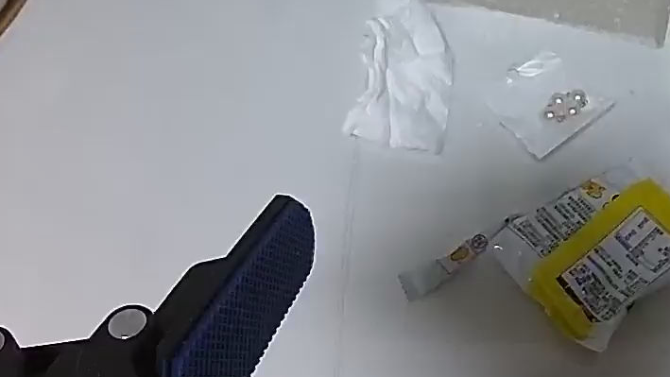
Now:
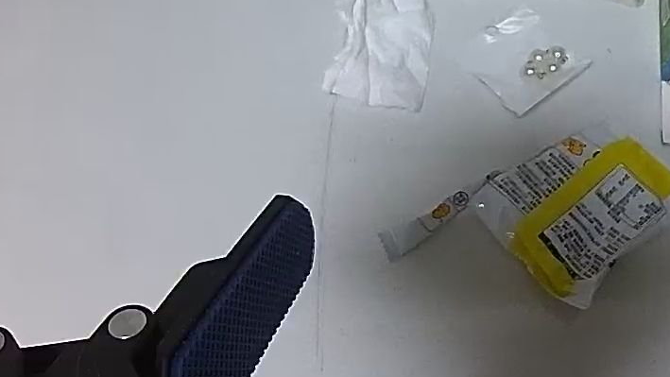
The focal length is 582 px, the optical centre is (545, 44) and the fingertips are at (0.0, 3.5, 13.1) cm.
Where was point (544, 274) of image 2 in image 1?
[562, 317]
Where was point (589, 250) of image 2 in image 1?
[607, 293]
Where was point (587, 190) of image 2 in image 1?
[606, 233]
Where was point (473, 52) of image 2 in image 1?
[494, 95]
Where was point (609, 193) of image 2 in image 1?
[628, 236]
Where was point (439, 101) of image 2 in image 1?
[460, 144]
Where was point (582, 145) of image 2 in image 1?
[601, 188]
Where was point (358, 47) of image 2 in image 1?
[379, 90]
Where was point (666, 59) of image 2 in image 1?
out of view
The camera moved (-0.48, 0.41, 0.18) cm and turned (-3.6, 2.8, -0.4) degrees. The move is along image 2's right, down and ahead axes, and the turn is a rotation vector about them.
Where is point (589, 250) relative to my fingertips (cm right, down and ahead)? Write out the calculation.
In image 1: (607, 293)
Lens distortion: too large to triangulate
Estimated depth ~ 28.9 cm
Right of the camera ~ 2.3 cm
Down from the camera ~ 10.8 cm
Offset = (right, down, depth) - fingertips = (2.3, 10.8, 28.9) - (0.0, 3.5, 13.1) = (2.3, 7.3, 15.8) cm
Would closing now pinch that exact spot? no
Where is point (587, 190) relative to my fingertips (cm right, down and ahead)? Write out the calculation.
In image 1: (606, 233)
Lens distortion: too large to triangulate
Estimated depth ~ 30.7 cm
Right of the camera ~ 2.3 cm
Down from the camera ~ 7.9 cm
Offset = (right, down, depth) - fingertips = (2.3, 7.9, 30.7) - (0.0, 3.5, 13.1) = (2.3, 4.4, 17.6) cm
Would closing now pinch that exact spot? no
